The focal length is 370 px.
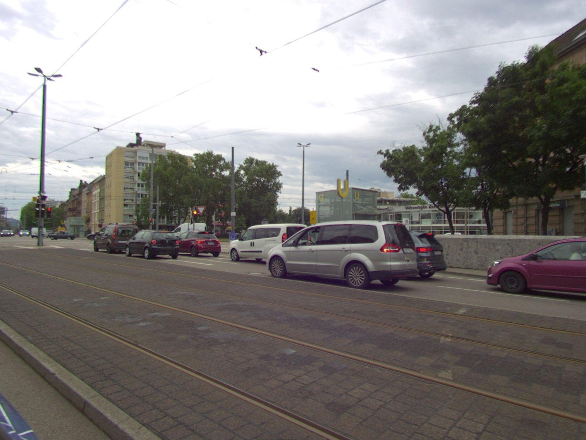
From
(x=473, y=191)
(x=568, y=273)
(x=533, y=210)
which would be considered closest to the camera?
(x=568, y=273)

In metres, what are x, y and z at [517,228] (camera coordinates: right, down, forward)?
(20.85, 0.74, 34.37)

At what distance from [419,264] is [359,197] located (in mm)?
16281

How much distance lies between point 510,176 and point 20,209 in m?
91.4

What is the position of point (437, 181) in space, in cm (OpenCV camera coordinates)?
(1270, -327, 3239)

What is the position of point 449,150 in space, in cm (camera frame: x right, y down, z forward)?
(1507, -652, 3543)

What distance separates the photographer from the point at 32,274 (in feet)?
36.9

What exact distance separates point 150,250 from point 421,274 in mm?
13362

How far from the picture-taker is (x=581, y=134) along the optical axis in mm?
19058

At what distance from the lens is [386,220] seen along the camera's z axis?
9069mm

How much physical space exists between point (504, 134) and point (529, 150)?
299 centimetres

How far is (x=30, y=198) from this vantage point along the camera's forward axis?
27859 mm

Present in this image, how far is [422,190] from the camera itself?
1372 inches

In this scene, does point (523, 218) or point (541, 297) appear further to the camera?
point (523, 218)

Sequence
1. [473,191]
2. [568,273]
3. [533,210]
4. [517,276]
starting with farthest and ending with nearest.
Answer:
[533,210], [473,191], [517,276], [568,273]

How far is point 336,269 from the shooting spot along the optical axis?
378 inches

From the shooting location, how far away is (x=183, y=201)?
79462 mm

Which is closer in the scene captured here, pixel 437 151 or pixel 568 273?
pixel 568 273

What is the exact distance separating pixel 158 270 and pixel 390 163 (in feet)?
90.1

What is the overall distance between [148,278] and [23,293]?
3194 millimetres

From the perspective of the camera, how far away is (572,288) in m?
8.59

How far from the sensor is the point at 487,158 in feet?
77.2

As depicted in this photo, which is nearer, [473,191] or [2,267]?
[2,267]
